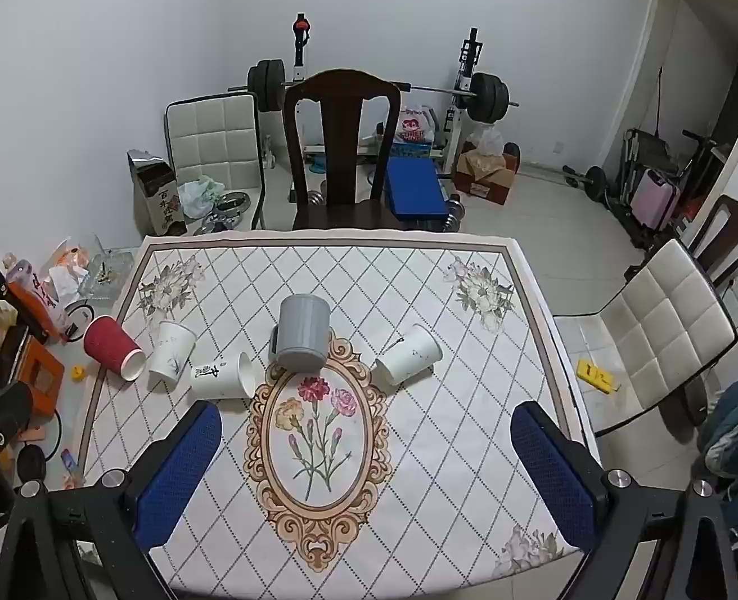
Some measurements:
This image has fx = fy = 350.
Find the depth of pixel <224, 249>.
The depth is 0.723 m.

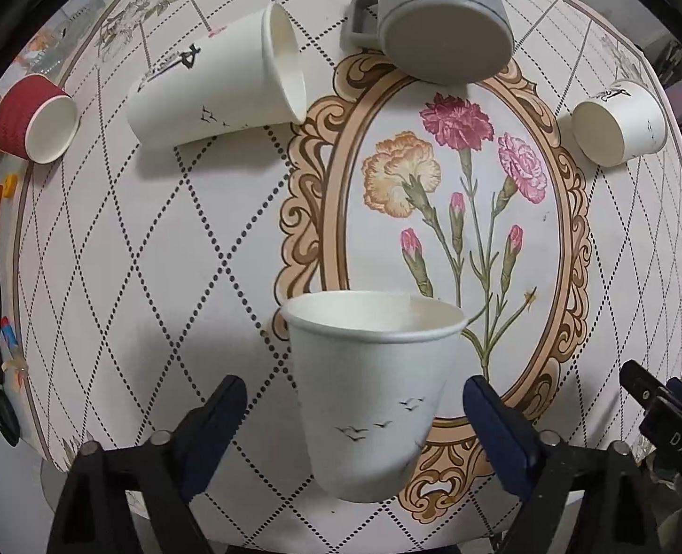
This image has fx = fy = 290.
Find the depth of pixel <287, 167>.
The depth is 0.155 m.

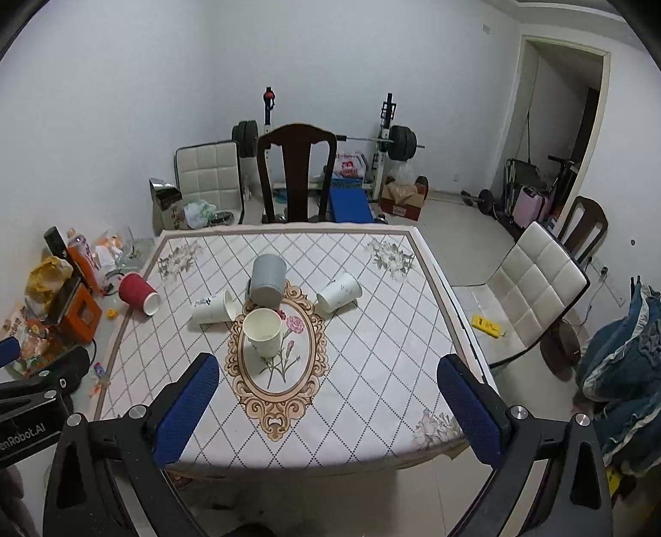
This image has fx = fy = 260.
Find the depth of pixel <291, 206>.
The depth is 1.455 m.

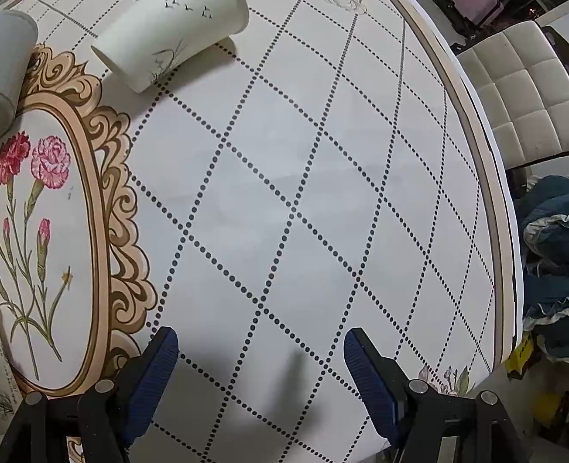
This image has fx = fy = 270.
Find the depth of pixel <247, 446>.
The depth is 0.149 m.

